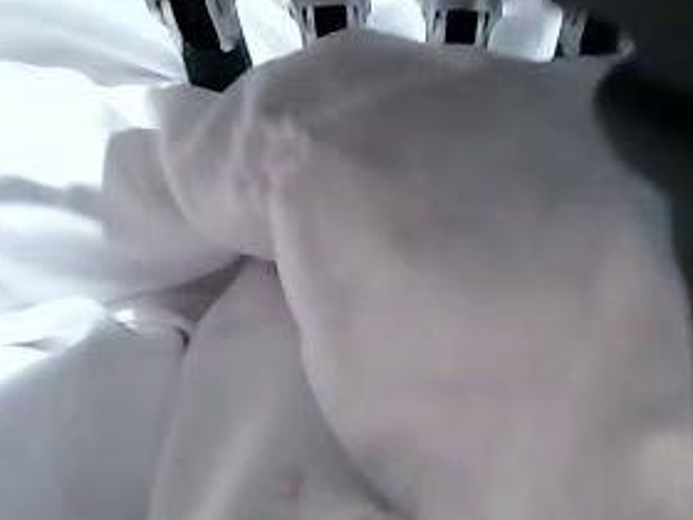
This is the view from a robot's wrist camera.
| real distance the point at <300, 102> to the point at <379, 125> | 0.013 m |
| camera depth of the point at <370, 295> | 0.109 m |
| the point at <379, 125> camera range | 0.113 m |
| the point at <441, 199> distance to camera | 0.106 m |
